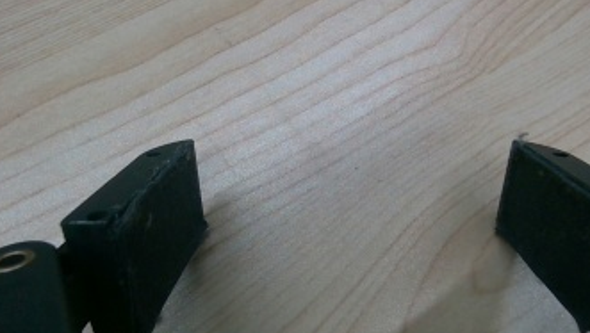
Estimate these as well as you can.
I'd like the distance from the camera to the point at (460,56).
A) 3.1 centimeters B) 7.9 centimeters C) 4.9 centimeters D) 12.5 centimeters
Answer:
D
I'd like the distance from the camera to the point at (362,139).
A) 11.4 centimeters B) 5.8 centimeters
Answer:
A
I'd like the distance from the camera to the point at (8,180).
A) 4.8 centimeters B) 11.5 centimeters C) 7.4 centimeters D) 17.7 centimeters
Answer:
B
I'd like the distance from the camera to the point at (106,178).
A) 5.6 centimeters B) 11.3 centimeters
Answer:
B
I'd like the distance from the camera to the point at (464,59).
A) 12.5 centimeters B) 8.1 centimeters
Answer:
A
